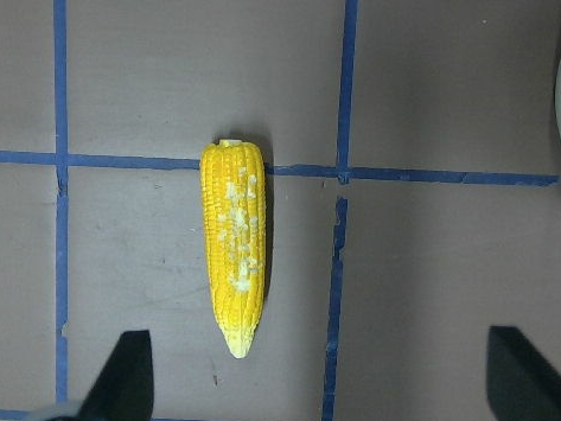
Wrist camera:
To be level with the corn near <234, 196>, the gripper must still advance 0.260 m.
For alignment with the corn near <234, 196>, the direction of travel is left.
